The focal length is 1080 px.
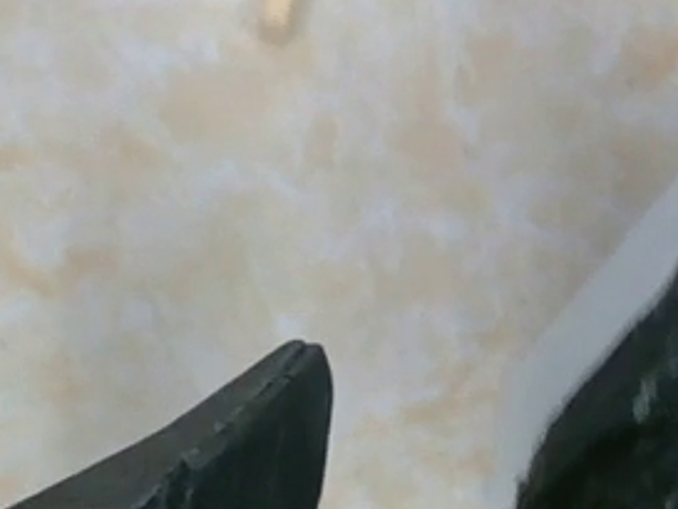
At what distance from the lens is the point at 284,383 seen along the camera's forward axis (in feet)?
0.414

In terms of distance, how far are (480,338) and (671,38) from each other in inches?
7.89

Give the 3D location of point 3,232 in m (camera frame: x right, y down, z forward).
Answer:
(-0.141, -0.010, 0.500)

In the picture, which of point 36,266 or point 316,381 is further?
point 36,266

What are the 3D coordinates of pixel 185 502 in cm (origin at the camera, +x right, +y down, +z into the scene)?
(-1.2, 2.1, 9.4)

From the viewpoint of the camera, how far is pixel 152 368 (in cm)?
49.2

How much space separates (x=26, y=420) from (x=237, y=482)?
0.395m

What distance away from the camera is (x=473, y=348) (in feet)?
1.669

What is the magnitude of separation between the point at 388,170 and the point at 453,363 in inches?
3.88

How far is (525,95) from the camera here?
0.543 metres

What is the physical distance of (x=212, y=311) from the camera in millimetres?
501

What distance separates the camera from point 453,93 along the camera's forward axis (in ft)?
1.767

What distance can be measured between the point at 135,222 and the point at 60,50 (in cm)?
8.9

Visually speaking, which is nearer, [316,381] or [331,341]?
[316,381]

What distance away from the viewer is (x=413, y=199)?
0.523m

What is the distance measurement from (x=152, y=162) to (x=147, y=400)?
0.108 m

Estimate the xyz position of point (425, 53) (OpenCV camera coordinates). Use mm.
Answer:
(45, -102, 543)

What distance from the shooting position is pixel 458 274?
20.33 inches

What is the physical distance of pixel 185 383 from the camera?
1.614 ft

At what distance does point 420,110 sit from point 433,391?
139mm
